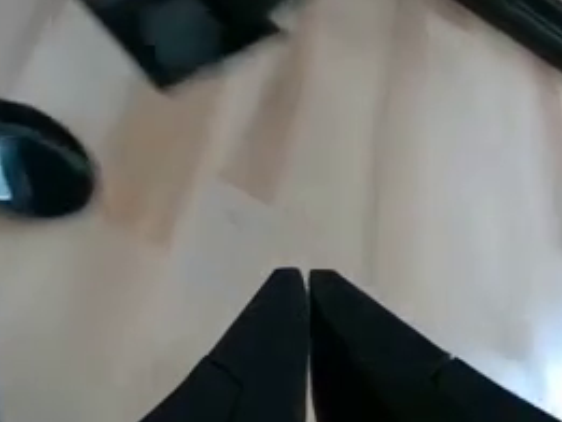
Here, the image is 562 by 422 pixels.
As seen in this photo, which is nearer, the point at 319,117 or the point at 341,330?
the point at 341,330

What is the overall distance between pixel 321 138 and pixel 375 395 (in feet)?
1.04

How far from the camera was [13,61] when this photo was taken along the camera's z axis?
299 mm

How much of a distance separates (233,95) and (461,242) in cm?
15.3

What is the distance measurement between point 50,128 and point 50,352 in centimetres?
8.9

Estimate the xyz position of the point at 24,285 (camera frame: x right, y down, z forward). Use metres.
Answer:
(-0.093, 0.027, 0.253)

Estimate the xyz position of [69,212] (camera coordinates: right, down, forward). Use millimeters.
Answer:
(-82, 0, 272)

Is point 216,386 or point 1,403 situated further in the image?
point 1,403

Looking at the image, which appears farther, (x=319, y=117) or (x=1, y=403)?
(x=319, y=117)

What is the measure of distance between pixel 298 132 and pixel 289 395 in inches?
12.29

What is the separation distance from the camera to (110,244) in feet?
0.92

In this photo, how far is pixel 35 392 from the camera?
0.779 ft

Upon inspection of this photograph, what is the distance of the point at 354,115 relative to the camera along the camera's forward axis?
0.41m

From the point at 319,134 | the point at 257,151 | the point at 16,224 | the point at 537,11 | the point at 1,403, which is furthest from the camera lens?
the point at 537,11

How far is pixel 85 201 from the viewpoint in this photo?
10.92 inches

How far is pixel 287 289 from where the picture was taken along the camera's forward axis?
0.318ft

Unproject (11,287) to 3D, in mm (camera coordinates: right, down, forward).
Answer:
(-97, 27, 250)

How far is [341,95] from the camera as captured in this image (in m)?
0.41

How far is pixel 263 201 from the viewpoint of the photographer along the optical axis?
1.107 ft

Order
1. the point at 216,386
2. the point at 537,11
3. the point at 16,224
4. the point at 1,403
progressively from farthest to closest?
the point at 537,11, the point at 16,224, the point at 1,403, the point at 216,386

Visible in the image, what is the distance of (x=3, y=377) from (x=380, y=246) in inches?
7.79

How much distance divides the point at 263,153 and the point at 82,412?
0.16m

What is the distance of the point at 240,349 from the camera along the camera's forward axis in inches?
3.04
